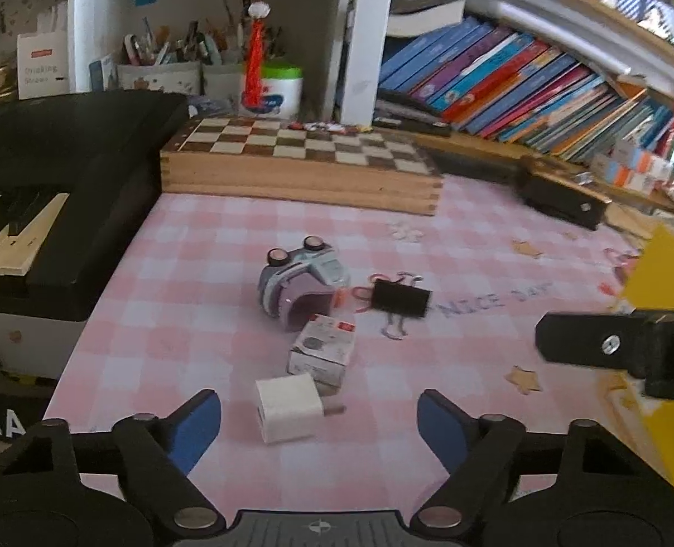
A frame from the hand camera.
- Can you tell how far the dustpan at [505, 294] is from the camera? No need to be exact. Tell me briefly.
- I can't tell, because I don't see any dustpan.
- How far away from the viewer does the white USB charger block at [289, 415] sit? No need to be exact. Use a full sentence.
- The estimated depth of the white USB charger block at [289, 415] from the camera is 7 in.
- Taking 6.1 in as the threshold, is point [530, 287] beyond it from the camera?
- yes
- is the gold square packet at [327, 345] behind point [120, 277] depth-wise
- I can't spot any gold square packet.
